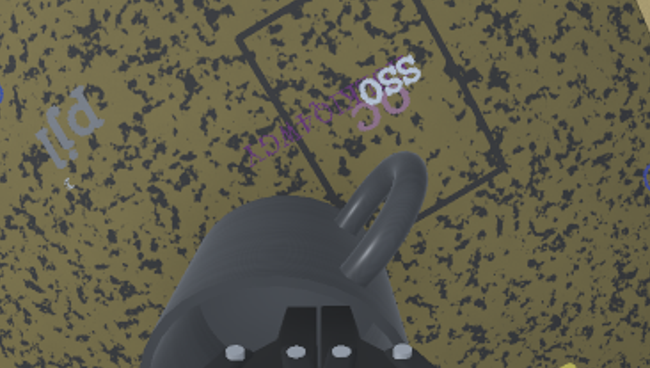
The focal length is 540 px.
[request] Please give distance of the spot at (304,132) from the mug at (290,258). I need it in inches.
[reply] 2.7 inches
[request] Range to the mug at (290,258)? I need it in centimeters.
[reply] 14.7 centimeters
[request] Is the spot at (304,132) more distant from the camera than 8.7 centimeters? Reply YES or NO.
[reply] YES
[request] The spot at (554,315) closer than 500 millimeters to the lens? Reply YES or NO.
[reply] YES
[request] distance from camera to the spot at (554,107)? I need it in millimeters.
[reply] 202 millimeters
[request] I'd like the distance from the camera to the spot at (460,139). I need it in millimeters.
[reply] 204 millimeters
